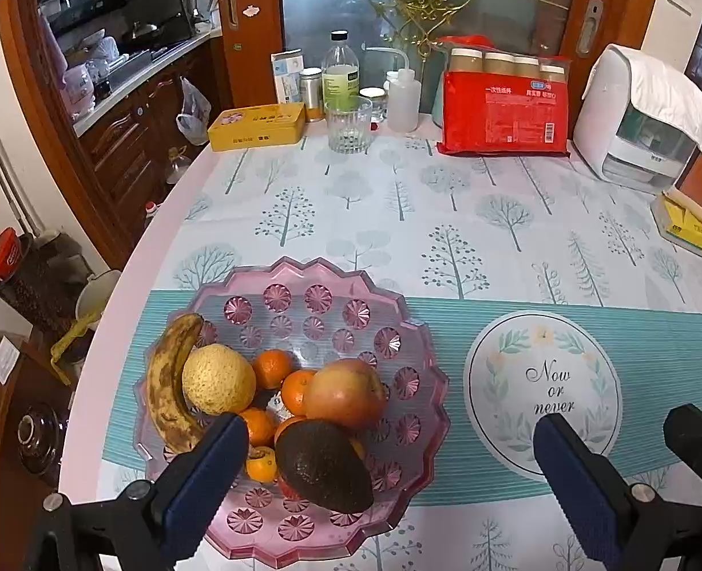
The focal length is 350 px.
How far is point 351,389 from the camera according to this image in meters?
0.260

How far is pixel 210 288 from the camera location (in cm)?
33.9

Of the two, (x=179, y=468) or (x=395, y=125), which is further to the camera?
(x=395, y=125)

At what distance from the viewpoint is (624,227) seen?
493 millimetres

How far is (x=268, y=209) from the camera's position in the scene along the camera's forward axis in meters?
0.515

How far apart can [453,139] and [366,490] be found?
22.29 inches

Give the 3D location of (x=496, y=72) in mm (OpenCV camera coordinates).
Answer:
(246, -390, 508)

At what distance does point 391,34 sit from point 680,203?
696mm

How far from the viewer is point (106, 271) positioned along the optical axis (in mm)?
1242

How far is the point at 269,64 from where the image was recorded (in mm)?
662

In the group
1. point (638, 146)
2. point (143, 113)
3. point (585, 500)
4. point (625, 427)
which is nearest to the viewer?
point (585, 500)

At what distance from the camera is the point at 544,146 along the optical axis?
0.584 meters

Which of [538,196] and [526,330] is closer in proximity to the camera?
[526,330]

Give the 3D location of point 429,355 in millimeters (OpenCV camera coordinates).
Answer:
(66, 59, 288)

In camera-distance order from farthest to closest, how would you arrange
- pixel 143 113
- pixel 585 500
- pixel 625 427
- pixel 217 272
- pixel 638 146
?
pixel 143 113
pixel 638 146
pixel 217 272
pixel 625 427
pixel 585 500

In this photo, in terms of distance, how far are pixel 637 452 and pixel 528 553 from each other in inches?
7.05

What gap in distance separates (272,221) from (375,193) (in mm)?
160

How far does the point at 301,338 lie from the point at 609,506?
12.83 inches

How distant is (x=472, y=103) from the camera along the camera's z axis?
20.73 inches

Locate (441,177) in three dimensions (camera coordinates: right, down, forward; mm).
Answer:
(147, -183, 558)

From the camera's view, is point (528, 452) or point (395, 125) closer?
point (528, 452)

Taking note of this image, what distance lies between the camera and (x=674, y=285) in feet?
1.350

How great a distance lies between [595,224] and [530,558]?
0.523 metres
